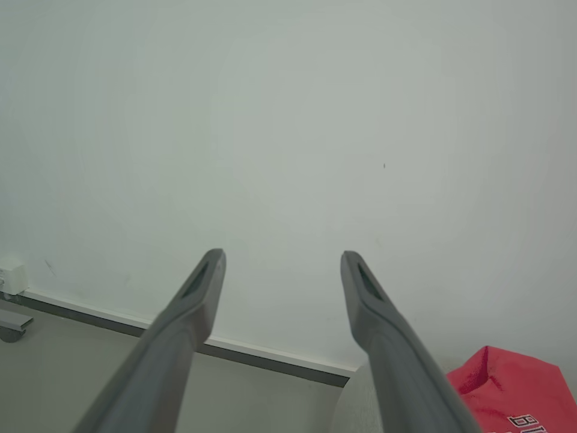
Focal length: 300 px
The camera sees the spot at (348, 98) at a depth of 57 cm.
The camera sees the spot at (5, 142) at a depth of 75 cm.
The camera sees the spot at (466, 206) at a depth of 58 cm.
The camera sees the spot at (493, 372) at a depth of 31 cm.
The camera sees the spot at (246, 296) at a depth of 73 cm.
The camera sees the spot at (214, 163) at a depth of 65 cm.
